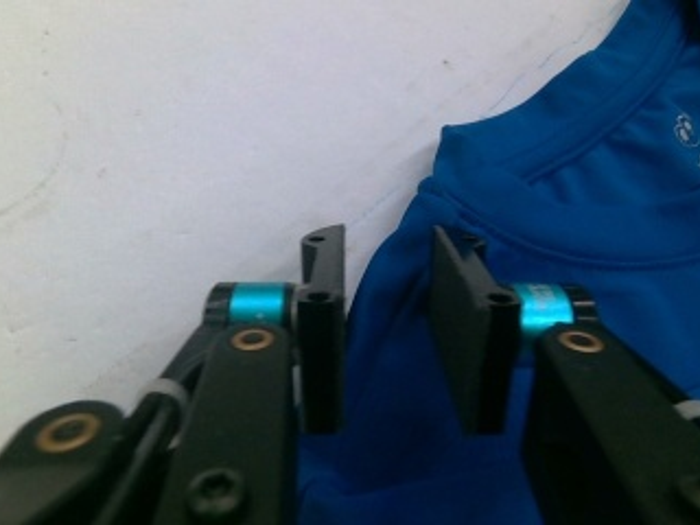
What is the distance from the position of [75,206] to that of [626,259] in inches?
5.52

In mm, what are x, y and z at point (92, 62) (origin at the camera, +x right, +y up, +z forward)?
(-79, 61, 144)

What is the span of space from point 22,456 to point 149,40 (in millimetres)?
136

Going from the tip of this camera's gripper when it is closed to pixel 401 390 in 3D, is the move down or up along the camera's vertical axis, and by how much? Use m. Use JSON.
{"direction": "down", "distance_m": 0.023}

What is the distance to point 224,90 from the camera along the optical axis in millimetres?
142

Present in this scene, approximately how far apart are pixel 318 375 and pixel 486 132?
0.292 ft

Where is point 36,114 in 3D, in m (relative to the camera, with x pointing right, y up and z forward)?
(-0.089, 0.042, 0.134)

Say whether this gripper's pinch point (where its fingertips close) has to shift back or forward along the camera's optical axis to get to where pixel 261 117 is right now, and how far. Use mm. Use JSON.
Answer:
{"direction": "forward", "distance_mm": 27}

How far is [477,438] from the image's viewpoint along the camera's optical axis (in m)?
0.09

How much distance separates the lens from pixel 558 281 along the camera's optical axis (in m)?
0.11

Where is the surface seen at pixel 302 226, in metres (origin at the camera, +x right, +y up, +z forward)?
(-0.012, 0.009, 0.123)

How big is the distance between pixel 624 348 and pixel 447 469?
0.04 meters

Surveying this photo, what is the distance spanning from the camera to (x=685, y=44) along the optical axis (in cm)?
15.7

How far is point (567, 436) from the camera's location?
6.2 cm

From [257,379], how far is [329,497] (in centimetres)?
3.3

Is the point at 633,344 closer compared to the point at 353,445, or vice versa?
the point at 353,445

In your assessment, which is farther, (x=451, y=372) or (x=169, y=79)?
(x=169, y=79)

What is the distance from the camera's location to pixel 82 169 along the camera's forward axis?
12.7 cm

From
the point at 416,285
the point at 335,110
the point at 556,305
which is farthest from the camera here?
the point at 335,110

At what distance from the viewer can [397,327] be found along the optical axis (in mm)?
98

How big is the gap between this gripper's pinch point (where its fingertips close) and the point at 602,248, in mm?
54

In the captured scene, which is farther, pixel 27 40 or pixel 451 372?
pixel 27 40

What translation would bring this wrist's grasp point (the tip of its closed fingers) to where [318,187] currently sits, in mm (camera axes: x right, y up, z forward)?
(-18, 22, 17)

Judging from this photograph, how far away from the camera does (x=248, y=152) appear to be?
13.2 cm

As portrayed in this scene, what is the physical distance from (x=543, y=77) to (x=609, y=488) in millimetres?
137

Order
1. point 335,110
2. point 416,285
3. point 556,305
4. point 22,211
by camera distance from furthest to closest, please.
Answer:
point 335,110
point 22,211
point 416,285
point 556,305

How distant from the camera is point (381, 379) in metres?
0.09
